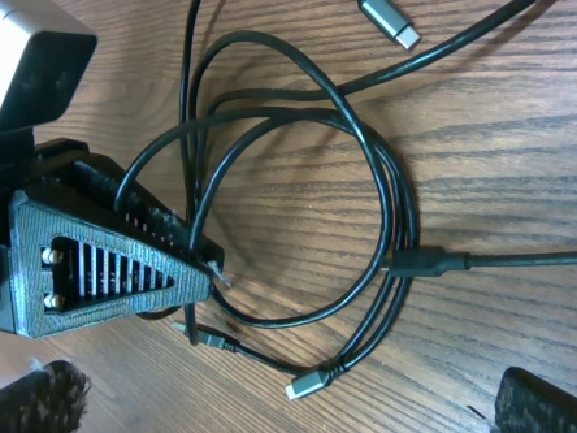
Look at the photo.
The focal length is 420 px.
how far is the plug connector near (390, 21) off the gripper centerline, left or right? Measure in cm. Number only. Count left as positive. -3.9
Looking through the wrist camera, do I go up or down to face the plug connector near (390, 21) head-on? up
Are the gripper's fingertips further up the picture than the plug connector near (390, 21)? no
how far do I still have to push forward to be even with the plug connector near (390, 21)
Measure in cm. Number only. 12.7
